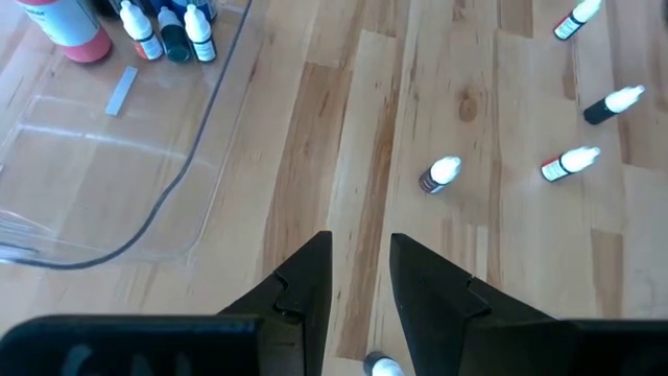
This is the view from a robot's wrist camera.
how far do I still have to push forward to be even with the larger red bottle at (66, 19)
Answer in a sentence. Along the gripper's pointing direction, the larger red bottle at (66, 19) lies ahead of the fingertips by 158 mm.
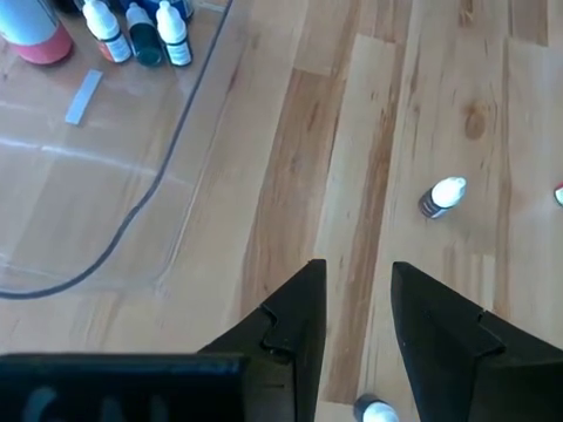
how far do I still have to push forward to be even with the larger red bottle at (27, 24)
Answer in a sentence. Along the gripper's pointing direction, the larger red bottle at (27, 24) lies ahead of the fingertips by 162 mm.
